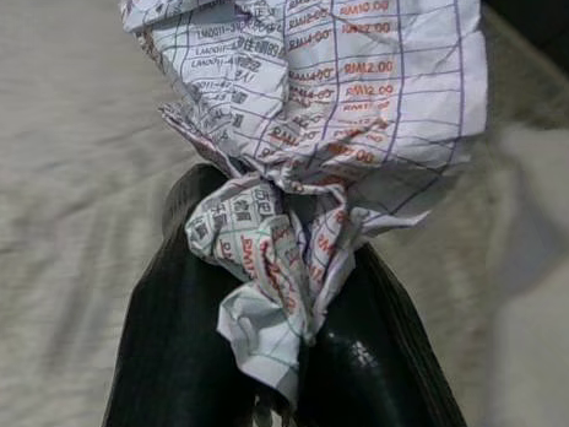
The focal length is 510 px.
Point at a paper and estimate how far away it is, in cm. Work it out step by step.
Location: (315, 41)
Opposite edges: (203, 155), (484, 70)
Size in pixels = √((484 - 203)² + (155 - 70)²) = 294 px
Physical size ≈ 4.3 cm
Depth = focal length · physical size / size in pixels = 510 · 4.3 / 294 = 7.5 cm
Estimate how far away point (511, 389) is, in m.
0.342
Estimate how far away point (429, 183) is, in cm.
6.8
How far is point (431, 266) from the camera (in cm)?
54.8
